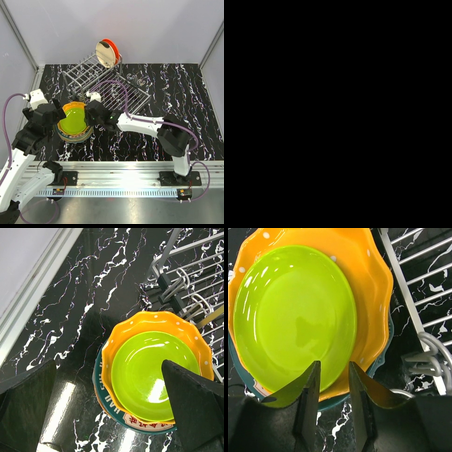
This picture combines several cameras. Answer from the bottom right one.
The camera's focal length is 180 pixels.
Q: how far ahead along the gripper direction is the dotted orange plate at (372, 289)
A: Around 56 mm forward.
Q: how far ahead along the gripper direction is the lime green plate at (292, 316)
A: Around 64 mm forward.
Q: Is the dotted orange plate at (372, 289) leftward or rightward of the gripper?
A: Looks like right.
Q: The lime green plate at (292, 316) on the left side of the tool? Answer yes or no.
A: Yes.
